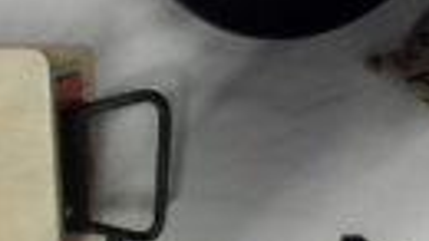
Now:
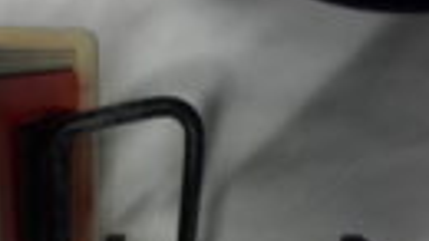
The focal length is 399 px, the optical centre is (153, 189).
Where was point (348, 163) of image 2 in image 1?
[260, 125]
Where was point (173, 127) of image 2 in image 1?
[150, 108]
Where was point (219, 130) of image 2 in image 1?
[177, 108]
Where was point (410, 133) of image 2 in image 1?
[295, 104]
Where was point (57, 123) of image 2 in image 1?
[80, 107]
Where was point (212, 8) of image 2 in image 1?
[168, 28]
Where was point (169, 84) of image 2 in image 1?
[142, 78]
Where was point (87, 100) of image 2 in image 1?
[88, 93]
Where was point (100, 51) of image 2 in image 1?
[94, 57]
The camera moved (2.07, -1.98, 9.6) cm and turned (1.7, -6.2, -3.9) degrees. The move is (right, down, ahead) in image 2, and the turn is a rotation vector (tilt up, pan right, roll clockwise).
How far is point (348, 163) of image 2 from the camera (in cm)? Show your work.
In image 1: (260, 125)
Lens distortion: small
With the camera's turn undone = (260, 125) rotated by (-1.7, 6.2, 3.9) degrees = (311, 144)
Shift in x = 311 − 348 = -37 px
Pixels from centre = 311 − 153 = 158 px
Depth = (focal length × move right − pixels from centre × move ahead) / shift = (399 × 2.07 − 158 × 9.6) / (-37) = (825.93 − 1516.8) / (-37) = -690.87 / (-37) = 18.7 cm
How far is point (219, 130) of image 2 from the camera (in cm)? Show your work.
In image 1: (177, 108)
Lens distortion: small
With the camera's turn undone = (177, 108) rotated by (-1.7, 6.2, 3.9) degrees = (226, 123)
Shift in x = 226 − 219 = 7 px, too small to triangulate
Depth by eye ≈ 19.4 cm
